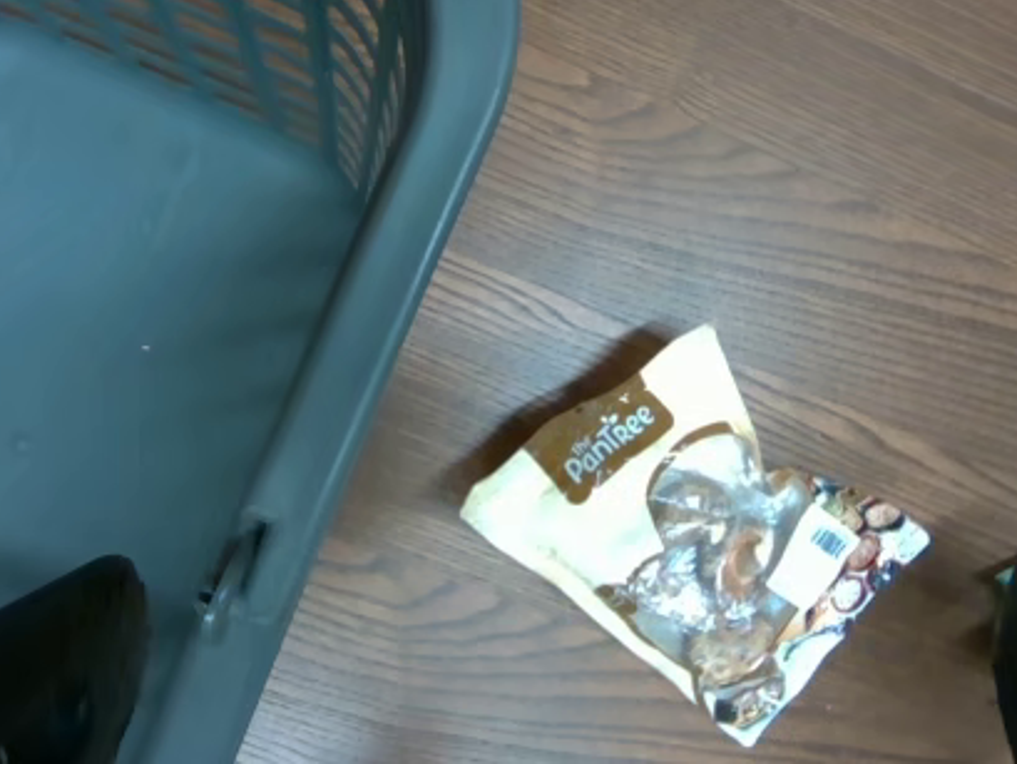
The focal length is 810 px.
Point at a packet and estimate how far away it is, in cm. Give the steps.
Position in the image: (719, 556)
Edge pixels: (573, 411), (836, 640)
Apparent size = √((836 − 573)² + (640 − 411)²) = 349 px
True size ≈ 19.5 cm
Depth = focal length × true size ÷ apparent size = 810 × 19.5 ÷ 349 = 45.3 cm
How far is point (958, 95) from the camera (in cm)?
49.0
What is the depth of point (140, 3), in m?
0.298
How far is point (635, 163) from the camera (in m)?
0.454
